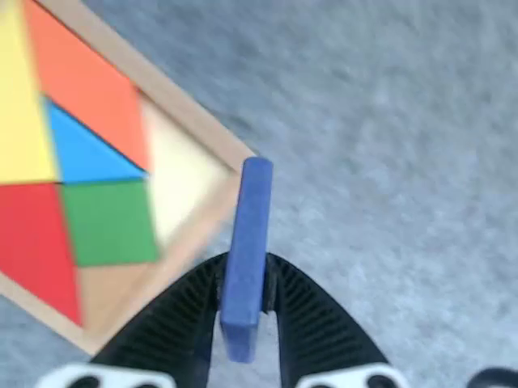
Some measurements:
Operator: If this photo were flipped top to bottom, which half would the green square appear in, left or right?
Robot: left
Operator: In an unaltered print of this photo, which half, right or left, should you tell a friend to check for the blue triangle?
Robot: left
